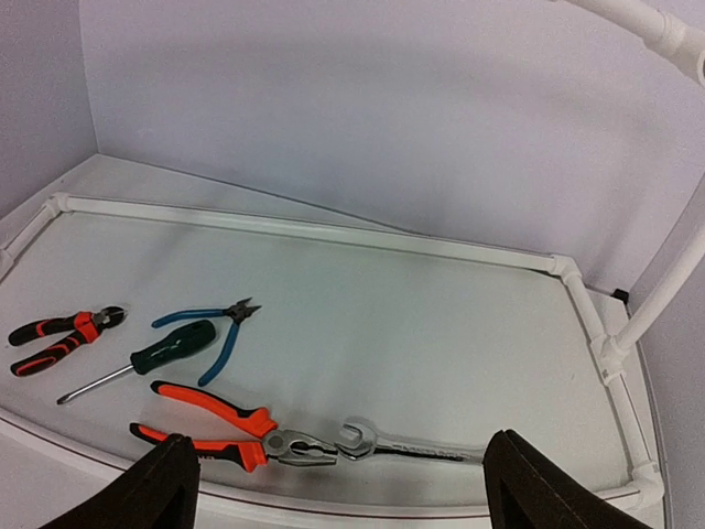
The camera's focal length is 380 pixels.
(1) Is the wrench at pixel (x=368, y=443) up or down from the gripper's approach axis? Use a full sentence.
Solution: To aim directly at the wrench at pixel (x=368, y=443), the end effector must shift, in its own frame, down.
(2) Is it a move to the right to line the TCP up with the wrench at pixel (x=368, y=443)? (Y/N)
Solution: Y
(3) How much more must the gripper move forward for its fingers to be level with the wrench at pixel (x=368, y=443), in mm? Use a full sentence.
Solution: The along-axis distance from the fingertips to the wrench at pixel (x=368, y=443) works out to 160 millimetres.
